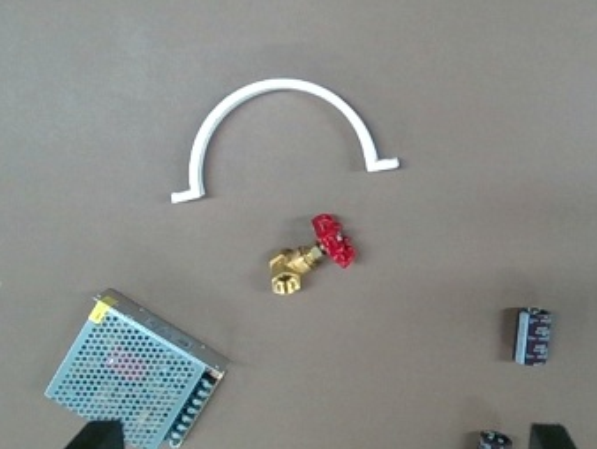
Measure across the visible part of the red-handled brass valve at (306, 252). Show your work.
Real size: about 7.4 cm
Opposite edges: (271, 269), (345, 235)
Apparent size = sqrt((345 - 271)^2 + (269 - 235)^2) = 81 px
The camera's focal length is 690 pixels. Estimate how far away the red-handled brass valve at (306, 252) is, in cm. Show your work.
Depth = focal length * real size / apparent size = 690 * 7.4 / 81 = 63.0 cm
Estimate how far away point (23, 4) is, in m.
0.599
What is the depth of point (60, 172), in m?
0.612
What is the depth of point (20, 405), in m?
0.629
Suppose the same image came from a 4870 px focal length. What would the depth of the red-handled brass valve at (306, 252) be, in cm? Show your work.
Depth = focal length * real size / apparent size = 4870 * 7.4 / 81 = 444.9 cm
